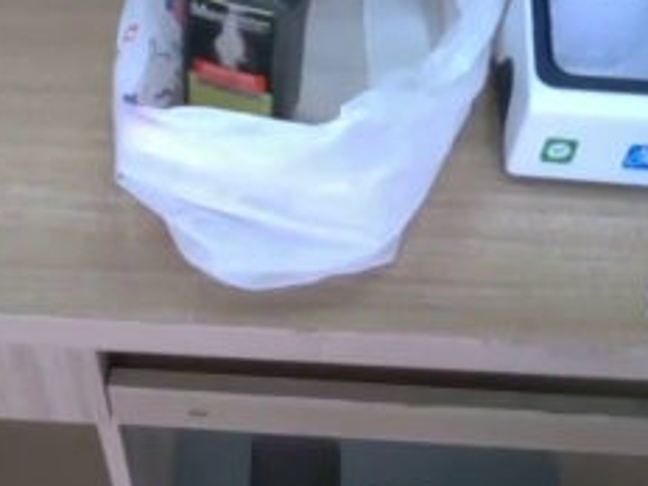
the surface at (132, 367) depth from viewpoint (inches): 21.8
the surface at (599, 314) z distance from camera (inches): 19.9
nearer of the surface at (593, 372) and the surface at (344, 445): surface at (593, 372)
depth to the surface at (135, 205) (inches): 20.3
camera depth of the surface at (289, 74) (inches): 20.6
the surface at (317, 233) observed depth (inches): 18.2
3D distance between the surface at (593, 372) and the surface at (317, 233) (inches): 6.7
